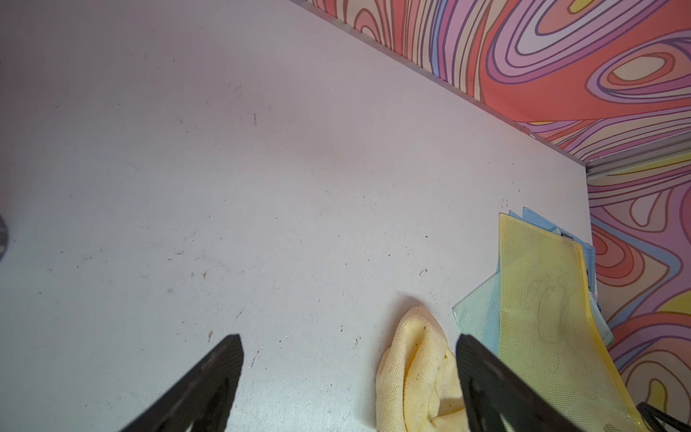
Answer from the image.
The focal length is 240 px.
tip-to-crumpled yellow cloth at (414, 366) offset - 8.9 cm to the right, 21.9 cm down and 13.3 cm forward
